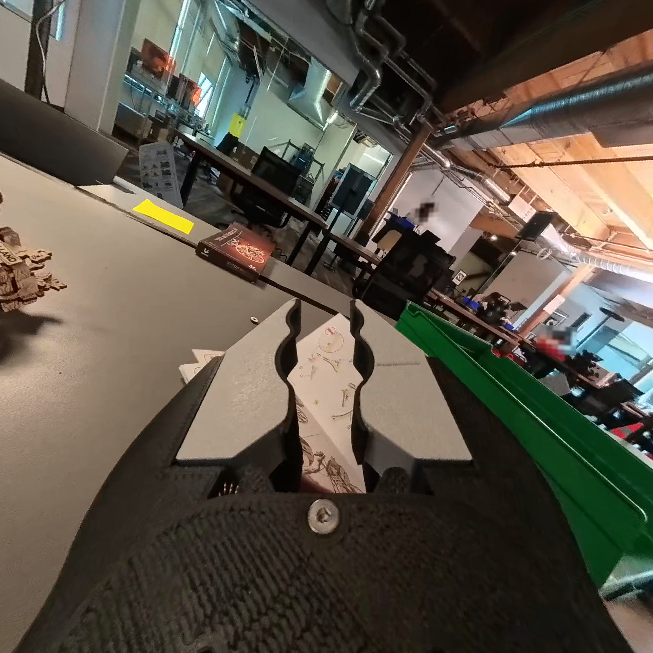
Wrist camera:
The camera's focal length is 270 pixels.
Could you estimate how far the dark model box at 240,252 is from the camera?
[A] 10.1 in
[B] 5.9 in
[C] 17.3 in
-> [C] 17.3 in
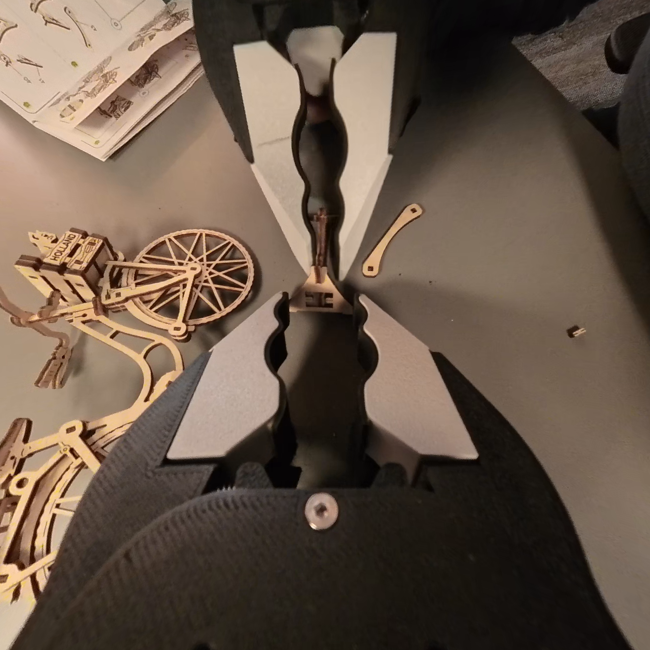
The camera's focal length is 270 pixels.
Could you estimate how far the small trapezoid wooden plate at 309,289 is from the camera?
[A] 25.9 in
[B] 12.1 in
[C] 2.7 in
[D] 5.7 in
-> [D] 5.7 in
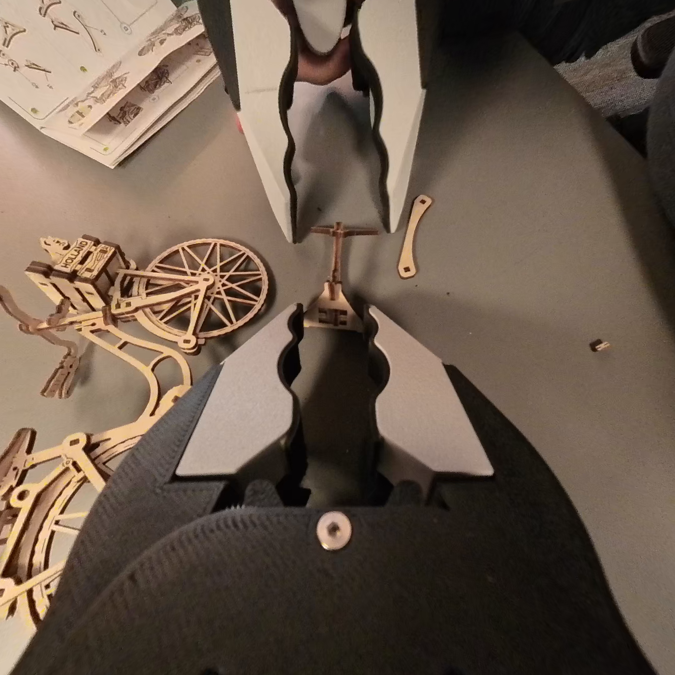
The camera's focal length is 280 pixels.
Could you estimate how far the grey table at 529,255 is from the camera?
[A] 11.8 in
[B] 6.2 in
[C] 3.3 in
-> [B] 6.2 in
